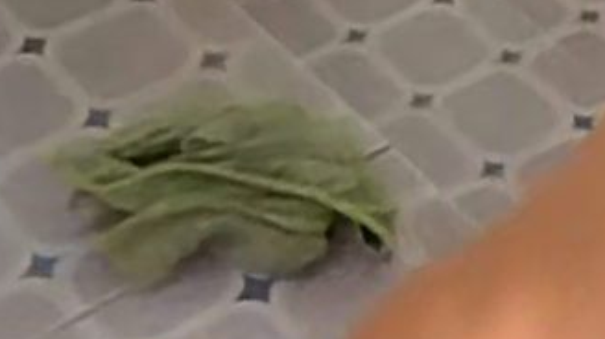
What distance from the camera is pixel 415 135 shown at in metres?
0.905

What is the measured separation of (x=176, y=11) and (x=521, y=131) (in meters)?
0.236

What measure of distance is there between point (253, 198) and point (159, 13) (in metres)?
0.224

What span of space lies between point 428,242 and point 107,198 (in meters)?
0.161

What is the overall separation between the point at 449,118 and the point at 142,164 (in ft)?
0.936

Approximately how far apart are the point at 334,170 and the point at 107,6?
23.1 centimetres

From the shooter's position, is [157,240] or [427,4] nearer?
[157,240]

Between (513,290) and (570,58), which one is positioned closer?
(513,290)

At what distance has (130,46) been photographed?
83.7 cm

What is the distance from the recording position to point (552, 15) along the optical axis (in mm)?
979

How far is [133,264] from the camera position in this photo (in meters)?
0.680

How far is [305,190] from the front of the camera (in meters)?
0.674

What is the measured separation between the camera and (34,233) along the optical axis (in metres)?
0.717

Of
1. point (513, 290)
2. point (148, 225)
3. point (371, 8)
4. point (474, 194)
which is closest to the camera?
point (513, 290)

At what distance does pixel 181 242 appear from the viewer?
2.211 feet

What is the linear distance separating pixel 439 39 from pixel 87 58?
263 mm

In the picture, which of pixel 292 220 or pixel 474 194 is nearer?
pixel 292 220

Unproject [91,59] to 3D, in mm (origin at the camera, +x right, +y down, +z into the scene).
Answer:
(-123, -64, 826)

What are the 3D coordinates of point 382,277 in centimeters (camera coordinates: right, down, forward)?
(3.9, 5.3, 69.1)

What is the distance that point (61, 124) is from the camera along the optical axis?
0.772 metres

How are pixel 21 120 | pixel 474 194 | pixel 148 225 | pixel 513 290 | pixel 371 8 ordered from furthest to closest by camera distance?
pixel 371 8, pixel 474 194, pixel 21 120, pixel 148 225, pixel 513 290

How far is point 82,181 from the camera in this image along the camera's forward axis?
687mm

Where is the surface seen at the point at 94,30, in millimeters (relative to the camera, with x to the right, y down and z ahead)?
(-123, -82, 839)
